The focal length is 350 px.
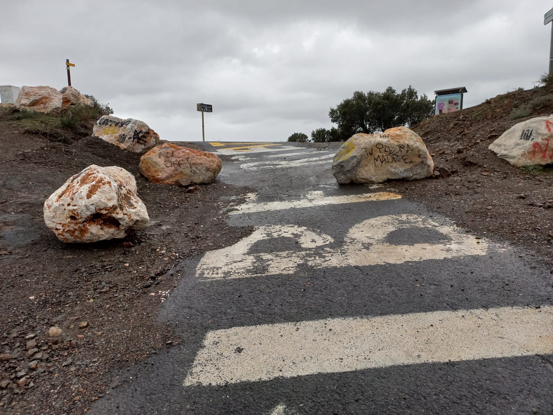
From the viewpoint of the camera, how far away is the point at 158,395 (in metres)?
2.30

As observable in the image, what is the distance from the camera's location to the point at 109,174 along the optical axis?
488 cm

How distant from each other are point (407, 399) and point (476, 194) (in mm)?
5080

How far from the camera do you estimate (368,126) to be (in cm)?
2975

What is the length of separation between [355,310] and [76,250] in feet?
11.6

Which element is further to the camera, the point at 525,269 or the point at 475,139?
the point at 475,139

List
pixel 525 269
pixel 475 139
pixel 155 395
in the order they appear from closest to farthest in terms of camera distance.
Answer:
pixel 155 395 < pixel 525 269 < pixel 475 139

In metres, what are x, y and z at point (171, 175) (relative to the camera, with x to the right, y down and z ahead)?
(-2.43, -0.73, 8.07)

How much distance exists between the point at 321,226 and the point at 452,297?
240cm

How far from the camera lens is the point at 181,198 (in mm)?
7273

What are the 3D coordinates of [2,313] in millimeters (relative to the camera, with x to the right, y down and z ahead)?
(-2497, 966, 3166)

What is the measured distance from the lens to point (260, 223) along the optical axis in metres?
5.73

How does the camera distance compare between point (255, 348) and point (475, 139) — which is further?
point (475, 139)

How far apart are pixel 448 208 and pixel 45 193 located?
22.3 ft

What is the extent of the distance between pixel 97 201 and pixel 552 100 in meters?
11.4

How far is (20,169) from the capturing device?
6.62 meters

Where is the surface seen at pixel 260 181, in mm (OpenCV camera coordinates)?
(-400, -664, 8836)

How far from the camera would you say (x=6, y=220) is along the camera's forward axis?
4.88 m

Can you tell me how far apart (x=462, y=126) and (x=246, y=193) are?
7884mm

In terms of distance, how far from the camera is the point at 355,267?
3938 millimetres

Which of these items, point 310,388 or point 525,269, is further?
point 525,269

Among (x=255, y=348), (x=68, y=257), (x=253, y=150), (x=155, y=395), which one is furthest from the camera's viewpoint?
(x=253, y=150)

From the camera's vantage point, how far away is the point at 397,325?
2.89 m
